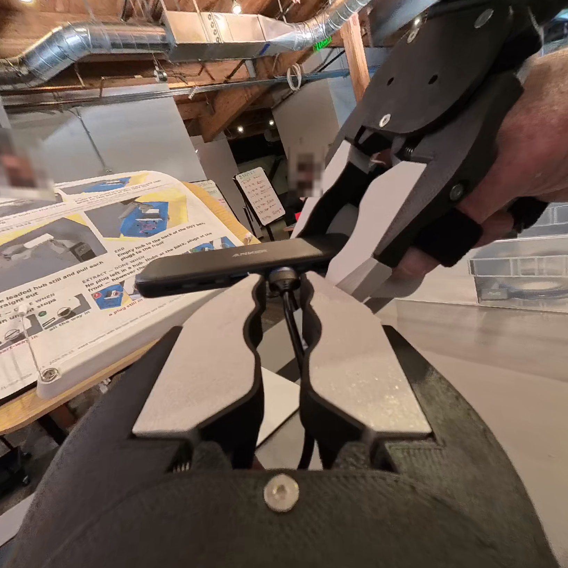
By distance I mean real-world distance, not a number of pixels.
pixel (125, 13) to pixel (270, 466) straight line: 4769 millimetres.
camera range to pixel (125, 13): 3334 millimetres.
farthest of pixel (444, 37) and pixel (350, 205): Pixel (350, 205).
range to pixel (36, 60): 2504 millimetres.
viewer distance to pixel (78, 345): 249 millimetres.
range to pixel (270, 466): 276 millimetres.
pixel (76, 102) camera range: 3508 millimetres.
